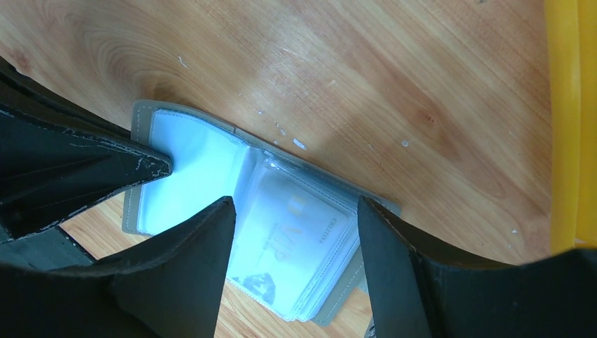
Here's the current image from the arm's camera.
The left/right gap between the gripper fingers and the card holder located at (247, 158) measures 0.8 inches to the left.
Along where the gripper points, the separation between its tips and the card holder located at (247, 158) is 1.3 inches.
